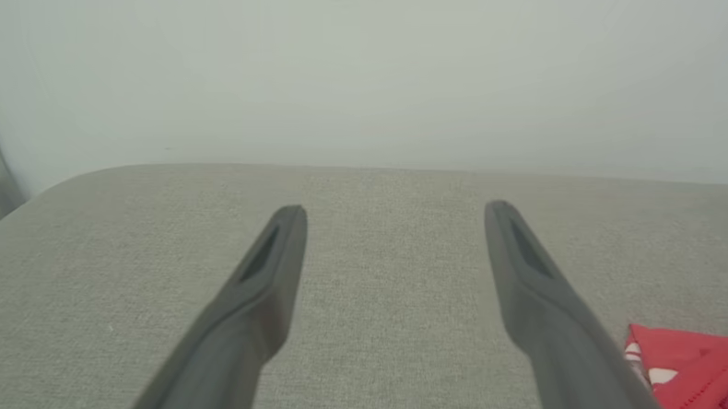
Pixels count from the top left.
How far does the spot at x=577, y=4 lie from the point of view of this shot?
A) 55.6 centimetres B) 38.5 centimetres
A
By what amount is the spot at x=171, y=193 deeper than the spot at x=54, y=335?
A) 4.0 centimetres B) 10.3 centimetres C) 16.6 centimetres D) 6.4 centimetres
C
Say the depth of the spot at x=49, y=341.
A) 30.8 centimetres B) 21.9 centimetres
A
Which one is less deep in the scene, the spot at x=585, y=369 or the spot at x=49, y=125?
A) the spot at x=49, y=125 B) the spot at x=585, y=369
B
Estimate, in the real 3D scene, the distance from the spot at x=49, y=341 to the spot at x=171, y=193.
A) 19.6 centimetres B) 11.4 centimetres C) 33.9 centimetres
A
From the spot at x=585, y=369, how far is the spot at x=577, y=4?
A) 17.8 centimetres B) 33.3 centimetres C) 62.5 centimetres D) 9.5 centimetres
C
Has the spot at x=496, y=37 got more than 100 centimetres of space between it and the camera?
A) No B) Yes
A
